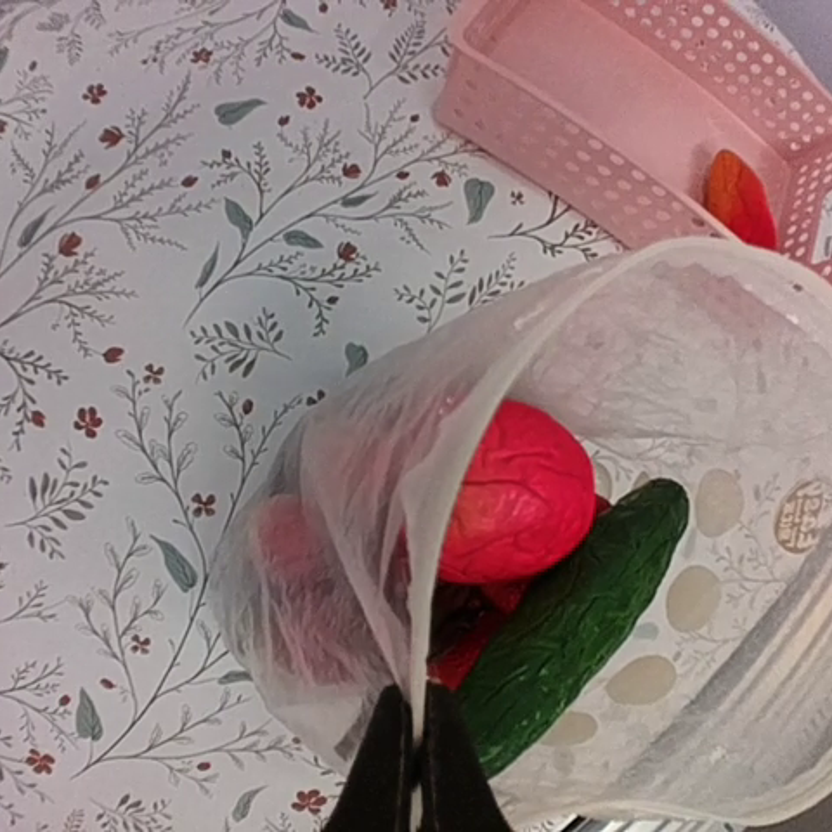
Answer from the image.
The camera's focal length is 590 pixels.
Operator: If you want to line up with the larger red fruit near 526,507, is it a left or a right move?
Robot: right
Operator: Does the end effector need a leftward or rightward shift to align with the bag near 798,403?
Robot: right
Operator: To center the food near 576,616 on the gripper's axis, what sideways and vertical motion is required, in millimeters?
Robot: right: 48 mm and down: 41 mm
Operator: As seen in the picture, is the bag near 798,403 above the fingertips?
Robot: yes
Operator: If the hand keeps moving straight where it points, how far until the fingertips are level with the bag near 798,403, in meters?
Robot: 0.088 m
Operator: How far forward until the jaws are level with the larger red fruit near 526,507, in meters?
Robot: 0.076 m
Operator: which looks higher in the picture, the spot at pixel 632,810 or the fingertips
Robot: the fingertips
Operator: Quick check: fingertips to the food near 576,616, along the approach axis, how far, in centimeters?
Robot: 6.1 cm
